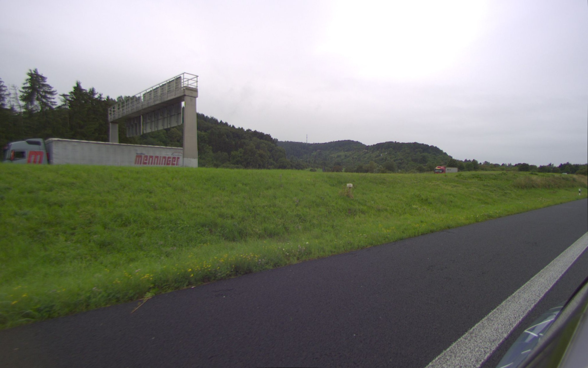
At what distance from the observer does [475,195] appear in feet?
75.3

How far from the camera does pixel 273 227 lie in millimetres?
9365

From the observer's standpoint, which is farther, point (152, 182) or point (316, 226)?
point (152, 182)

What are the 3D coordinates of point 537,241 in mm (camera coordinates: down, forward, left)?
(1489, 7753, -6301)

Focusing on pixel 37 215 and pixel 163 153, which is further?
pixel 163 153

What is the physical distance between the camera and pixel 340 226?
10.5 meters

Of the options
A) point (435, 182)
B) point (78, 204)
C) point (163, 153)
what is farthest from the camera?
point (163, 153)

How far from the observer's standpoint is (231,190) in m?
12.4

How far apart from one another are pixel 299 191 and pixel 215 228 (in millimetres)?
5522

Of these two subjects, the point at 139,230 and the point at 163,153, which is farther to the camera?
the point at 163,153

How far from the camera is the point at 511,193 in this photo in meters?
28.9

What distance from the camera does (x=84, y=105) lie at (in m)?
65.5

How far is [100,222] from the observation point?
7.58m

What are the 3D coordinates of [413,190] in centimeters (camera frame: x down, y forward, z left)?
(67, 2031, -825)

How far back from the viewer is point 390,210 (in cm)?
1418

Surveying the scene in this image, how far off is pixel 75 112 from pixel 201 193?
7377 cm

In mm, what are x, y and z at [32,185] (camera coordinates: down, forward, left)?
(125, 8743, 7402)

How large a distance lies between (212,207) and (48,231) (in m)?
4.27

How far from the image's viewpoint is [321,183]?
656 inches

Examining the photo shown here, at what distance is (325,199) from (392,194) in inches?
249

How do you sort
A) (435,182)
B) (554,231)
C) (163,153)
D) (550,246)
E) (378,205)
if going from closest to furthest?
(550,246) → (554,231) → (378,205) → (435,182) → (163,153)

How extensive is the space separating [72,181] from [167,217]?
3.97 m

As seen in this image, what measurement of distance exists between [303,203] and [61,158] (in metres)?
24.9
